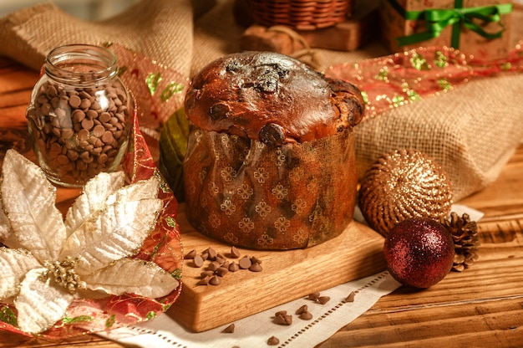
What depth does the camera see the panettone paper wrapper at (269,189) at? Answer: 92.7 centimetres
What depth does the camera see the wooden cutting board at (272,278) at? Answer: 92.0 centimetres
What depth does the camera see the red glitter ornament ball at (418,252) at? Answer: 92.4 centimetres
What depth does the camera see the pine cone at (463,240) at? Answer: 98.1 centimetres
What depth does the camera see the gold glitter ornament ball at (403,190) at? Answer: 98.6 centimetres
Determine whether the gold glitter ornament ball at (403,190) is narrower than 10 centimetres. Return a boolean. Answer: true
